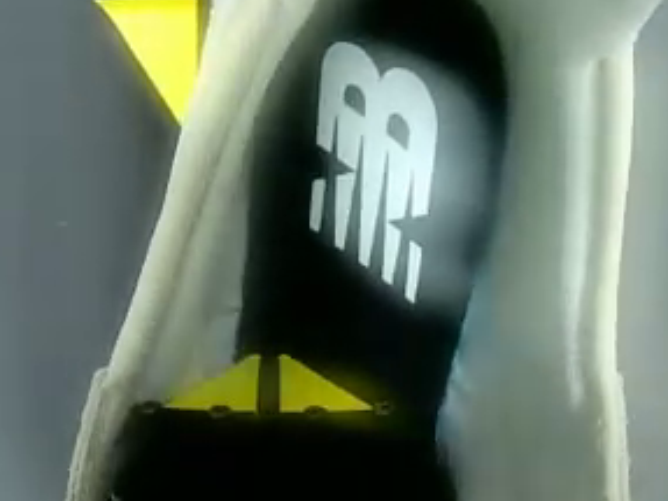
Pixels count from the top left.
Operator: how far away is the surface at (278, 210) from the camera in this shot
A. 5.1 inches B. 2.5 inches
Robot: A
Operator: quick q: the surface at (47, 36) under 10 inches from the cam?
A. Yes B. No
Robot: A
Operator: Where along the depth axis is the surface at (636, 133), counting from the camera?
A. 10.4 inches B. 6.4 inches
Robot: B
